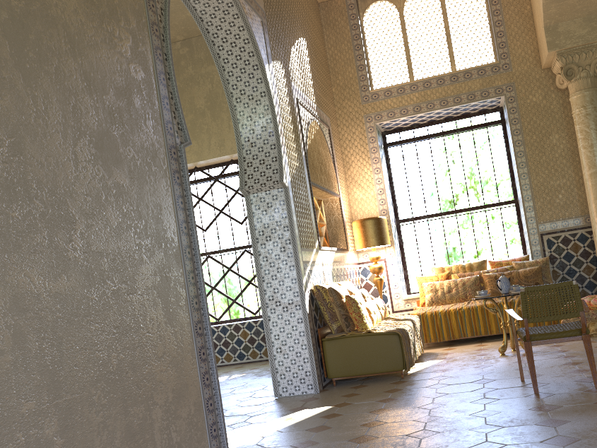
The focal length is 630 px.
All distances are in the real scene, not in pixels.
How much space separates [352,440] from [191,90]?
11.3 meters

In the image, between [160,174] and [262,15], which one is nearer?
[160,174]

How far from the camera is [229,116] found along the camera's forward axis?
15162 millimetres

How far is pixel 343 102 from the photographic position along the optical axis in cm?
1440

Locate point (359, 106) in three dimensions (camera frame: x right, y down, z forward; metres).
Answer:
(1.39, -2.65, 14.29)

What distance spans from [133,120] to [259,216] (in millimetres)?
4321

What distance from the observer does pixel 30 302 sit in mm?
3708

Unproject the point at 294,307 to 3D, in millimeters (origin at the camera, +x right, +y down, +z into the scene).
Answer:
(-63, 1249, 9268)

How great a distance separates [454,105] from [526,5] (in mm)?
2510

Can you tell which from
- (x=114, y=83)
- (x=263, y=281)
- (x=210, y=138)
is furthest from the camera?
(x=210, y=138)

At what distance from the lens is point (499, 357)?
32.3 feet

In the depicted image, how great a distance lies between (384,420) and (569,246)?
25.9 feet

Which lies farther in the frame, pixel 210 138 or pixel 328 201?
pixel 210 138

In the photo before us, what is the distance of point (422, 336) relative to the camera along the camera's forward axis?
484 inches

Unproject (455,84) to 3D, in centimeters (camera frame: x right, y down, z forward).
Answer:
(341, -302, 1373)

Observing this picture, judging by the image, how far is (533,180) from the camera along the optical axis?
1317 centimetres

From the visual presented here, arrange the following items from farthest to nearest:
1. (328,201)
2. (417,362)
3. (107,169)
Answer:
1. (328,201)
2. (417,362)
3. (107,169)

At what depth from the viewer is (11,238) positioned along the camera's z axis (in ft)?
12.0

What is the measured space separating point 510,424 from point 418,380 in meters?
3.14

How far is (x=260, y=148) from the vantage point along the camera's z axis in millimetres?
9532

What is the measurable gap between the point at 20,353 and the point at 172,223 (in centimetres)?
228

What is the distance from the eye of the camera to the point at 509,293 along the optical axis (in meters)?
10.0
